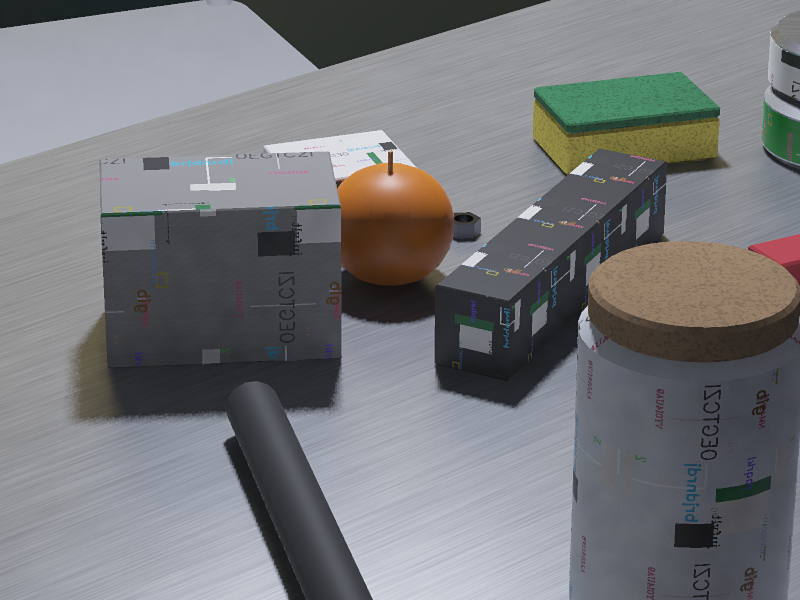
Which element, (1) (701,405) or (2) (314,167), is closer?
(1) (701,405)

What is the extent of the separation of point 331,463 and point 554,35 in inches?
22.54

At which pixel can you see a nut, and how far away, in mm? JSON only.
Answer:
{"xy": [466, 225], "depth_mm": 1488}

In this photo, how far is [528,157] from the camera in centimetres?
159.3

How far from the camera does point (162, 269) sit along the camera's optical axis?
133.3 centimetres

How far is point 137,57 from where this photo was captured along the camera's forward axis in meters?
2.986

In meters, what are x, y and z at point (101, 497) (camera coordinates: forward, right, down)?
(1.241, -0.132, 0.087)

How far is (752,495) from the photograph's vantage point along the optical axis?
109.0 cm

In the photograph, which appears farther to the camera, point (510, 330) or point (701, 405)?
point (510, 330)

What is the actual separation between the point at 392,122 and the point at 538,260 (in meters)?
0.296

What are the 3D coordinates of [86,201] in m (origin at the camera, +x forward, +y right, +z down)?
(1.534, -0.172, -0.054)

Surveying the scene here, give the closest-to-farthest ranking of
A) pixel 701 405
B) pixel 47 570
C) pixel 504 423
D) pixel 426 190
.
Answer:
1. pixel 701 405
2. pixel 47 570
3. pixel 504 423
4. pixel 426 190

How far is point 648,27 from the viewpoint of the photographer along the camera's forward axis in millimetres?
1786

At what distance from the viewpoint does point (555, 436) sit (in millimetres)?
1293

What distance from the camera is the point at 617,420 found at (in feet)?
3.553

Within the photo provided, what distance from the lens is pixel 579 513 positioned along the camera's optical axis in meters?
1.123

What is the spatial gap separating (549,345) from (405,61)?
39.7 cm

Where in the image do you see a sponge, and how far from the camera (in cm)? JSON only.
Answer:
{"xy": [626, 119], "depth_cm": 156.2}

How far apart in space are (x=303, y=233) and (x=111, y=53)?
170.1 cm
